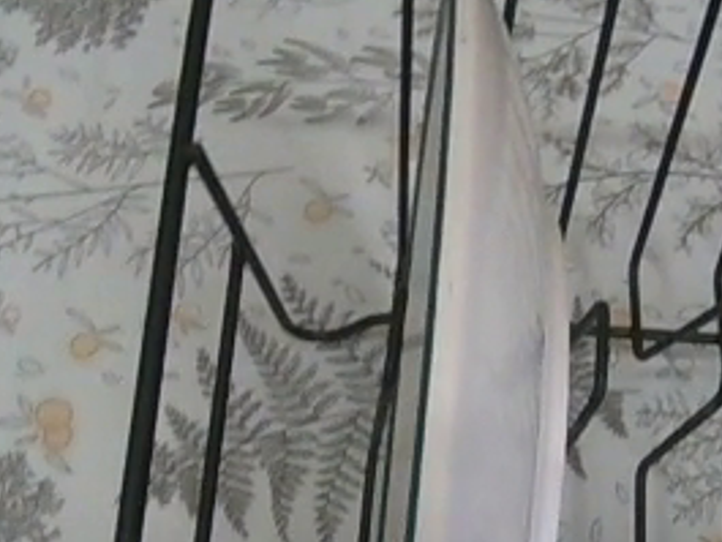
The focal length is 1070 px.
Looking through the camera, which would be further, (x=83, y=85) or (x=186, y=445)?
(x=83, y=85)

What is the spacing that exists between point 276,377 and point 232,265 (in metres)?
0.038

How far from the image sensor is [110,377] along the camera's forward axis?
1.089 ft

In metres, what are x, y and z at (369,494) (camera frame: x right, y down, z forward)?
(0.002, 0.067, 0.318)

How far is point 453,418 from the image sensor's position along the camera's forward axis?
132 mm

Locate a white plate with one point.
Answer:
(475,453)

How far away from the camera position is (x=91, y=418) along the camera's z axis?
32.6 cm

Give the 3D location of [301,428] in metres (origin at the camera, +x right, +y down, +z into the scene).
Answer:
(-0.019, 0.049, 0.327)

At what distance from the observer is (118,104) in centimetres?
37.7

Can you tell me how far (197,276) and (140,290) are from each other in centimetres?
1.9

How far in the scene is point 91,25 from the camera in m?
0.392

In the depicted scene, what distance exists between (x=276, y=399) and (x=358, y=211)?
7.2cm

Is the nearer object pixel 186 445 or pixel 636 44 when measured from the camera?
pixel 186 445

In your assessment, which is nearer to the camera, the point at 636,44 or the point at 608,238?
the point at 608,238

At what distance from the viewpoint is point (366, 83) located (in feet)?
1.268

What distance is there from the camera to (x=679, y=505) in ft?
1.057

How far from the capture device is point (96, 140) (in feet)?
1.215

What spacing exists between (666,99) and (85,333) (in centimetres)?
22.0
